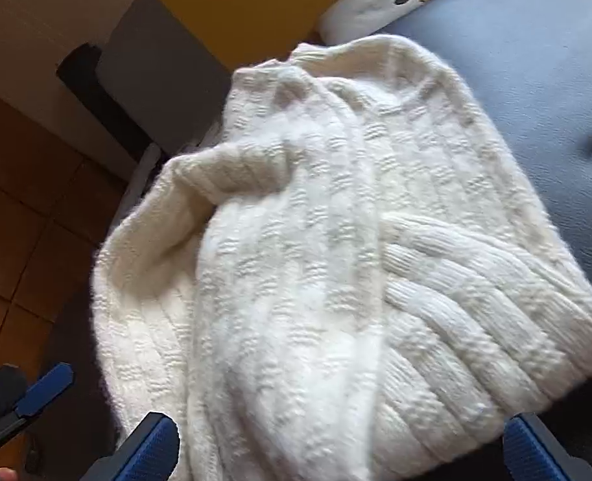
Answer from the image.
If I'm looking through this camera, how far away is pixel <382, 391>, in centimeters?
Roughly 13 centimeters
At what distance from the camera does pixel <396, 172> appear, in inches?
Roughly 9 inches
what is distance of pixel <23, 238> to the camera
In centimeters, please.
Roughly 125 centimeters
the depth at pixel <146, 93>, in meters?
Roughly 1.13 meters
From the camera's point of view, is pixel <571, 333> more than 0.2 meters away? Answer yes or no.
No
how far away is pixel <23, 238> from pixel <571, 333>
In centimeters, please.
Roughly 161 centimeters
